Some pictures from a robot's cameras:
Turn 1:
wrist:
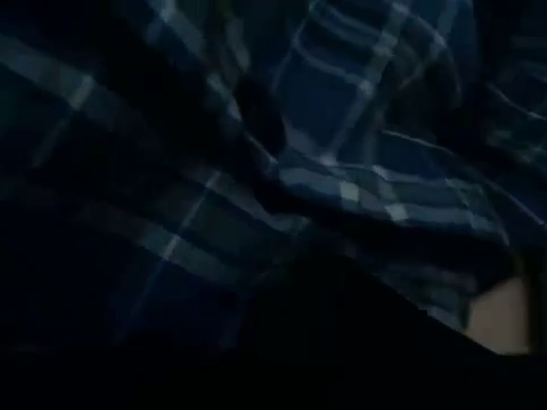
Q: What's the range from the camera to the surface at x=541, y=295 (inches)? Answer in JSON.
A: {"result_in": 6.0}
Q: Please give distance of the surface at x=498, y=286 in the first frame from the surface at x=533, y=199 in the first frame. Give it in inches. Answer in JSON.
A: {"result_in": 1.6}
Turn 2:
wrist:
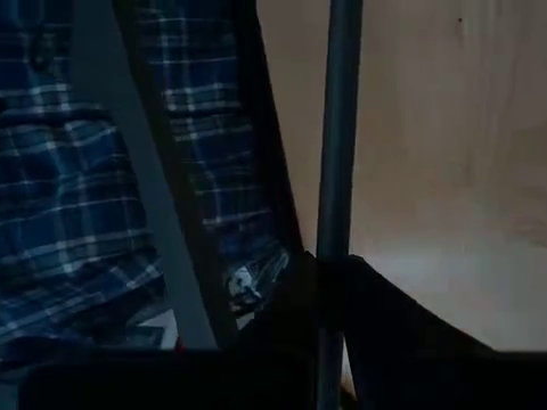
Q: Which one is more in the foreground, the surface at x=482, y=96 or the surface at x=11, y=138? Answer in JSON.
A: {"result": "surface at x=482, y=96"}
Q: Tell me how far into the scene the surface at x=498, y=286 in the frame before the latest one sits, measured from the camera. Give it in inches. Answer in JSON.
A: {"result_in": 6.3}
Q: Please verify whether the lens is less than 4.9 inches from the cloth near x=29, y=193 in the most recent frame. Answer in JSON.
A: {"result": false}
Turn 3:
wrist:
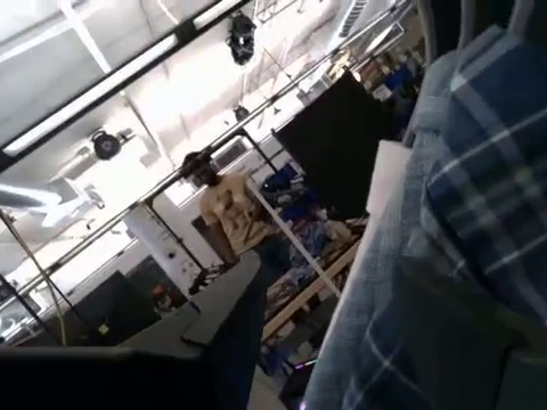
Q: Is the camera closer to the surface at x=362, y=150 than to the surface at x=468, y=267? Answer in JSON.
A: {"result": false}
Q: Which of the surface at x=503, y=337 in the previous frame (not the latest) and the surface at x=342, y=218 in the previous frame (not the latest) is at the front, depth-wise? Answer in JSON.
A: {"result": "surface at x=342, y=218 in the previous frame (not the latest)"}
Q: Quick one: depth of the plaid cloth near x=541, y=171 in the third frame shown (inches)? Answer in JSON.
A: {"result_in": 4.8}
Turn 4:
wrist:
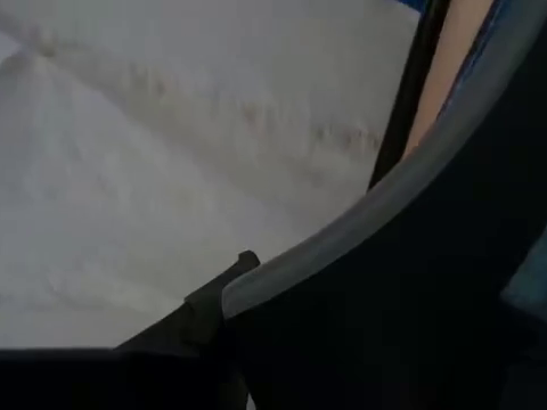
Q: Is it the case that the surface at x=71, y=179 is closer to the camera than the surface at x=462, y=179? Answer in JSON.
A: {"result": false}
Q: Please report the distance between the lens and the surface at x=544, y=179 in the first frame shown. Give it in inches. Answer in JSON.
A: {"result_in": 6.1}
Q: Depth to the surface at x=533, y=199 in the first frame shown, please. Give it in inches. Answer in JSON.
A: {"result_in": 6.1}
